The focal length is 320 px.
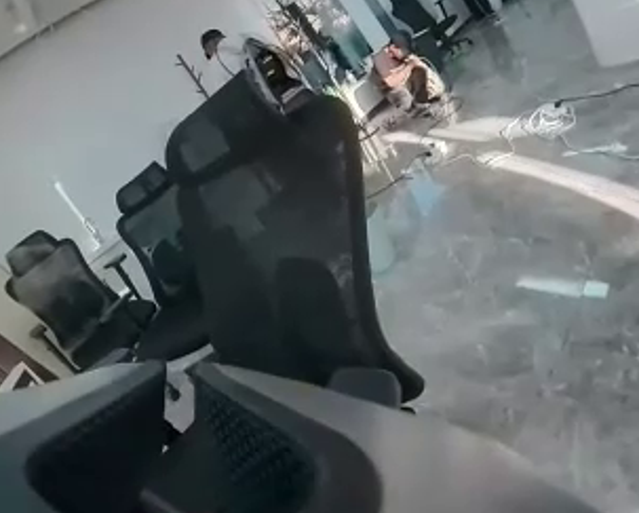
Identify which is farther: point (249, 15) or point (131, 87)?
point (249, 15)

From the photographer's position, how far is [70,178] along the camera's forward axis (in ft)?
6.777

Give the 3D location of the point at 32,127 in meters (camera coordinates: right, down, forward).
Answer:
(-2.337, -1.072, 1.786)

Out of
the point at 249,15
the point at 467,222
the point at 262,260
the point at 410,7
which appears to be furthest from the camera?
the point at 410,7

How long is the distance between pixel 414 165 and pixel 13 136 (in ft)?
10.795

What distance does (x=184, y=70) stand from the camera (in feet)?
8.269

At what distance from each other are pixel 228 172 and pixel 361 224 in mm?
330

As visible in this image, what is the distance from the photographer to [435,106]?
3071 mm

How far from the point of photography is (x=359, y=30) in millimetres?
4064

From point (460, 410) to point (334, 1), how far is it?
4.711 metres

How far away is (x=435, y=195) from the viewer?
1.976 metres

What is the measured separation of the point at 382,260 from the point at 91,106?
8.559 feet

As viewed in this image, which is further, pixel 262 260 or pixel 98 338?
pixel 98 338

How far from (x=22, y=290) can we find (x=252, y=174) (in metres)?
1.736

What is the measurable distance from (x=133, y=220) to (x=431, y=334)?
4.949 ft

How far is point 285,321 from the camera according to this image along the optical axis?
2.286 feet

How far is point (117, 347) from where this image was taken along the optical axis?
1312 millimetres

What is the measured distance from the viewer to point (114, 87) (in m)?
2.160

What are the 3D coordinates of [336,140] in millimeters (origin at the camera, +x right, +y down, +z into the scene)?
(39, -208, 578)

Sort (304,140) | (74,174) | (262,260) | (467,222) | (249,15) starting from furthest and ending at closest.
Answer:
1. (249,15)
2. (74,174)
3. (467,222)
4. (262,260)
5. (304,140)

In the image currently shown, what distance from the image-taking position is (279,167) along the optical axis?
641 mm

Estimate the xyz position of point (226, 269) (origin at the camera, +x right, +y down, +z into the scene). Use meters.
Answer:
(-0.222, 0.035, 0.765)

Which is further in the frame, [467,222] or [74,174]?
[74,174]
